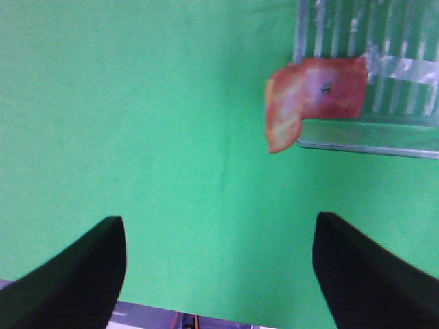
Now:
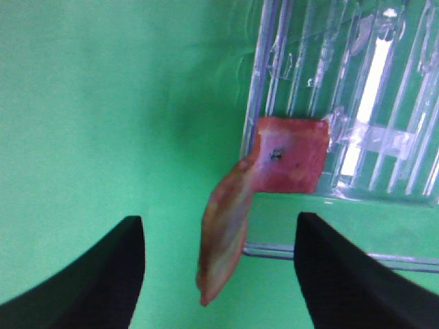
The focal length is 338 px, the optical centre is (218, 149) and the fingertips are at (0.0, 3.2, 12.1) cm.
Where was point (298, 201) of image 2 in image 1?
[346, 125]
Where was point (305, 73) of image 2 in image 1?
[343, 22]
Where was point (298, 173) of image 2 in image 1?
[344, 101]
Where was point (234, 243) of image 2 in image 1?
[289, 120]
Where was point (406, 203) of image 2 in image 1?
out of view
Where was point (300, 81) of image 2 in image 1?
[339, 29]
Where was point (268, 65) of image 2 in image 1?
[314, 19]
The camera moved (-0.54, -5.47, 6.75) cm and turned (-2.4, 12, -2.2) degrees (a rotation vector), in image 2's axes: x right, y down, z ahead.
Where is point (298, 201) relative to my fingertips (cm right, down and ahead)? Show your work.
Same point in image 1: (346, 125)
Lens distortion: small
With the camera's turn undone = (346, 125) rotated by (2.4, -12, 2.2) degrees = (271, 116)
Disparity in y = 116 - 201 = -85 px
Pixels from centre = 116 - 149 = -33 px
Depth = (focal length * move down - pixels from centre * move ahead) / disparity = (338 * (-5.47) - (-33) * 6.75) / (-85) = (-1848.86 - (-222.75)) / (-85) = -1626.11 / (-85) = 19.1 cm
Right of the camera = (x - centre x) * depth / focal length = (298 - 218) * 19.1 / 338 = 4.5 cm
Down from the camera = (y - centre y) * depth / focal length = (201 - 149) * 19.1 / 338 = 2.9 cm
From the fingertips = (right, down, depth) - fingertips = (4.5, 2.9, 19.1) - (0.0, 3.2, 12.1) = (4.5, -0.3, 7.0) cm
If I closed now, would that point be between the fingertips? no
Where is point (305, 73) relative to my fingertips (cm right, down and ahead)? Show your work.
Same point in image 1: (343, 22)
Lens distortion: small
With the camera's turn undone = (343, 22) rotated by (2.4, -12, 2.2) degrees = (273, 16)
Disparity in y = 16 - 73 = -57 px
Pixels from centre = 16 - 149 = -133 px
Depth = (focal length * move down - pixels from centre * move ahead) / disparity = (338 * (-5.47) - (-133) * 6.75) / (-57) = (-1848.86 - (-897.75)) / (-57) = -951.11 / (-57) = 16.7 cm
Right of the camera = (x - centre x) * depth / focal length = (305 - 218) * 16.7 / 338 = 4.3 cm
Down from the camera = (y - centre y) * depth / focal length = (73 - 149) * 16.7 / 338 = -3.8 cm
From the fingertips = (right, down, depth) - fingertips = (4.3, -3.8, 16.7) - (0.0, 3.2, 12.1) = (4.3, -7.0, 4.6) cm
If I closed now, would that point be between the fingertips? no
